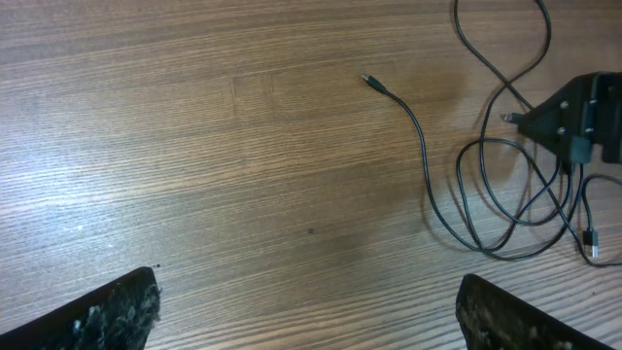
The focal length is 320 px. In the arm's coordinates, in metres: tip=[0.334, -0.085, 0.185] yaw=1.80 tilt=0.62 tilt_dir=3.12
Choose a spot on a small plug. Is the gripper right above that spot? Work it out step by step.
Small plug: pixel (590, 234)
Spot straight below the gripper: (272, 242)
Offset right in the picture ≈ 0.359 m
Offset up in the picture ≈ 0.007 m
Picture right, in the arm's axes = (cos(yaw), sin(yaw)) = (cos(1.80), sin(1.80)) = (-0.227, 0.974)
Picture up, in the arm's axes = (-sin(yaw), cos(yaw)) = (-0.974, -0.227)
Move = offset right × picture right + offset up × picture up = 0.359 × (-0.227, 0.974) + 0.007 × (-0.974, -0.227) = (-0.088, 0.348) m
Target = tip + move = (0.334, -0.085) + (-0.088, 0.348) = (0.246, 0.263) m
Distance to move = √((-0.088)² + 0.348²) = 0.359 m
Lined up (within 0.02 m)? 0.359 ≥ 0.02, so no
